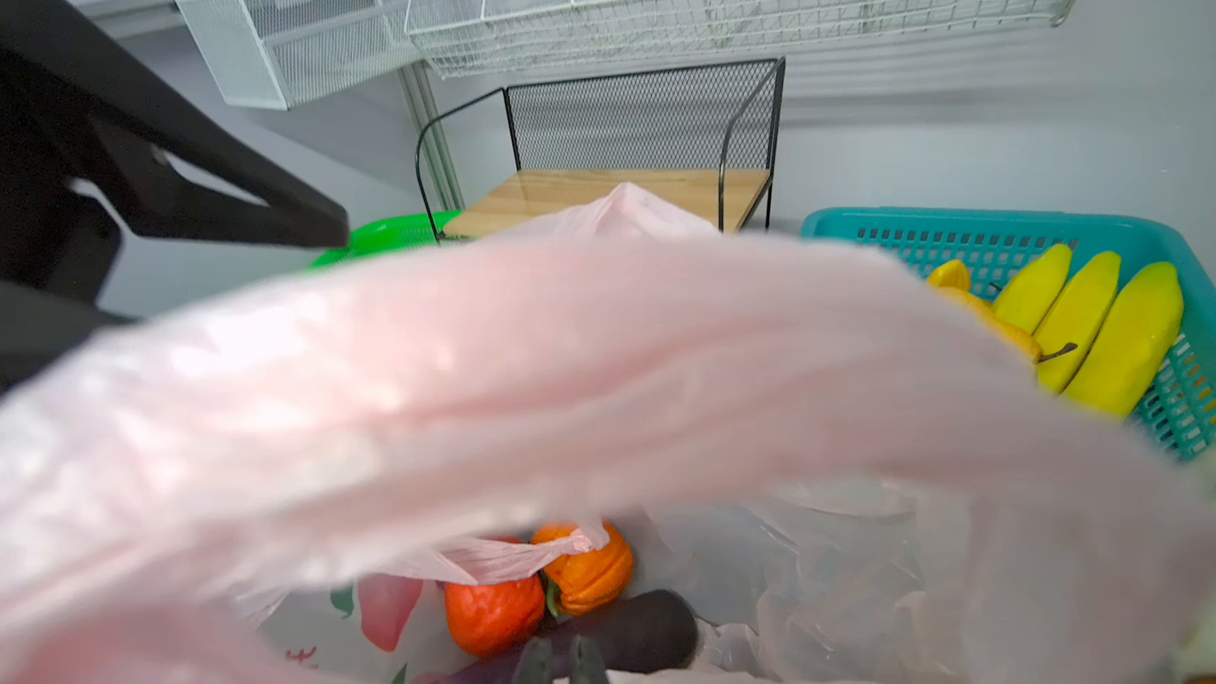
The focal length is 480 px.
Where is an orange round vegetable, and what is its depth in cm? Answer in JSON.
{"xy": [491, 612], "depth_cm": 30.5}
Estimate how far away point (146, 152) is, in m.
0.139
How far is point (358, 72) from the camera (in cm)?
55.5
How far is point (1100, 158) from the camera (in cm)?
40.0
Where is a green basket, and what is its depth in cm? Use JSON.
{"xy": [994, 241], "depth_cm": 44.1}
